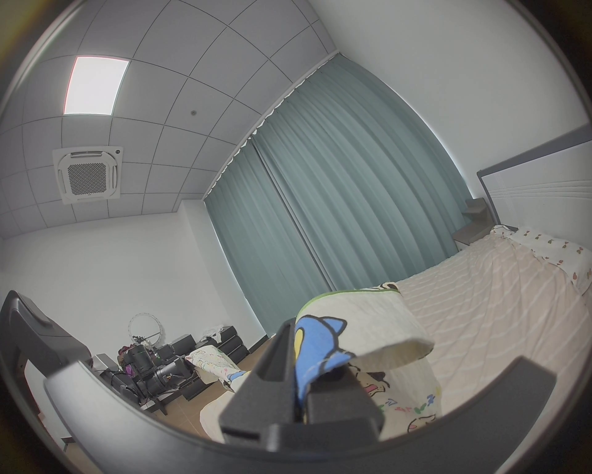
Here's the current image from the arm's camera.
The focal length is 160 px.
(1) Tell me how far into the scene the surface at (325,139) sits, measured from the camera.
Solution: About 5.2 feet.
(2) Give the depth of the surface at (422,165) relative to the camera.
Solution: About 3.8 feet.
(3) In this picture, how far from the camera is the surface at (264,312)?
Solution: About 8.1 feet.
